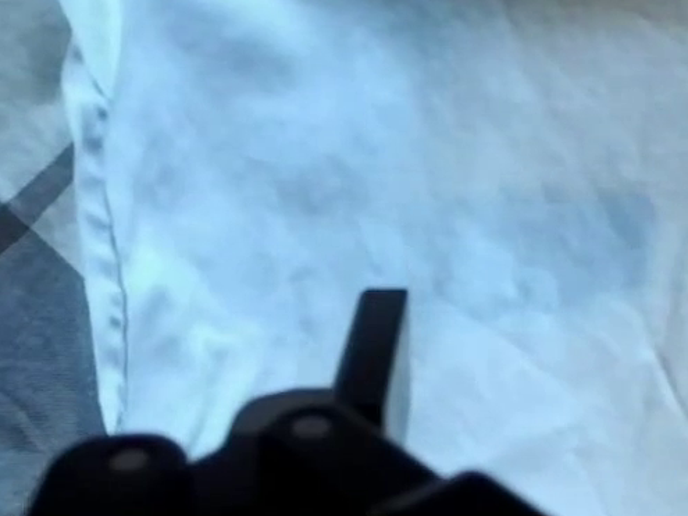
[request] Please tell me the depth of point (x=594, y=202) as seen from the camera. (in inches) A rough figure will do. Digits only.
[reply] 8
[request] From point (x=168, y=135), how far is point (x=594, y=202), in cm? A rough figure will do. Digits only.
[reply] 9
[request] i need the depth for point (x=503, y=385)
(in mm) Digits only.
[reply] 224
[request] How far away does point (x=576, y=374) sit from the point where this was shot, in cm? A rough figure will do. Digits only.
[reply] 22
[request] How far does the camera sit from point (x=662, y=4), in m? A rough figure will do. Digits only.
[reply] 0.19
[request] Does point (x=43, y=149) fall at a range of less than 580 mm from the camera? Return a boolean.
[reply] true
